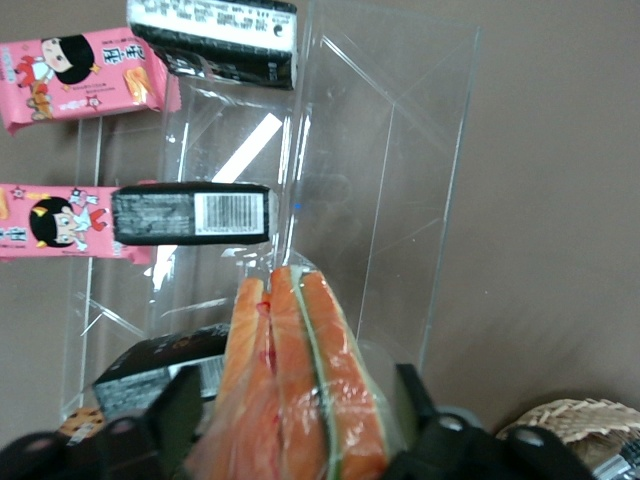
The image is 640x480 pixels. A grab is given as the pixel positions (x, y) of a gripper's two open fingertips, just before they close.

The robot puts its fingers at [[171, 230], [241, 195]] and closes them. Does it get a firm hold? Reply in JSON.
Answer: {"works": false, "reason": "too_narrow"}

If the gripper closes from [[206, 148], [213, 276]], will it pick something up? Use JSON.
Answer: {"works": true}

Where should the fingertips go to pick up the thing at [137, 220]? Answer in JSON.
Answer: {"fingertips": [[206, 165], [209, 260]]}

